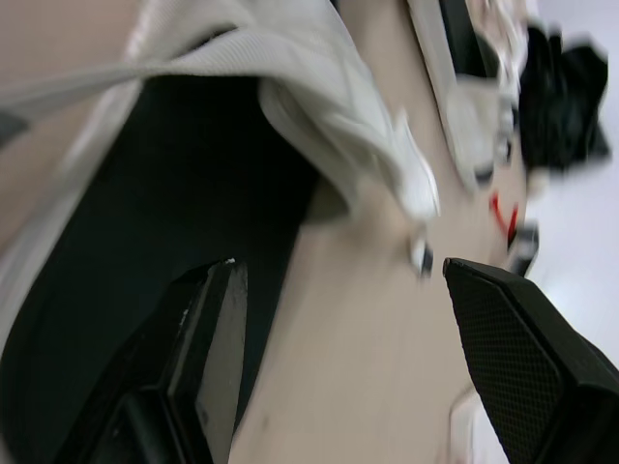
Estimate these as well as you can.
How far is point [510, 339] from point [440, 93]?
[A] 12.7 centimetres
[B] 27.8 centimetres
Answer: B
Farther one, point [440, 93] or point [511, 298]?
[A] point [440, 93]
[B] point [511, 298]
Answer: A
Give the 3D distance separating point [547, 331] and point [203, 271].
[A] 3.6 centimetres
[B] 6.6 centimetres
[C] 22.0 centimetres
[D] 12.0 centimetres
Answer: B
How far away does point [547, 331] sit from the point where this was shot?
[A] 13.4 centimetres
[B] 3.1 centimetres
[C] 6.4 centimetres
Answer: C
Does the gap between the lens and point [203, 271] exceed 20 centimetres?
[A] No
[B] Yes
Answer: A
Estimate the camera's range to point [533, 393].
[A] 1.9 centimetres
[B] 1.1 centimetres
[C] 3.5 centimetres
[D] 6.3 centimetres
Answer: D
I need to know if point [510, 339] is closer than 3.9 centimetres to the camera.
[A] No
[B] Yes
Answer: A
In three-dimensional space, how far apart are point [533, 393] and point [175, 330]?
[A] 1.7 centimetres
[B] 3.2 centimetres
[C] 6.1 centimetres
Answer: C
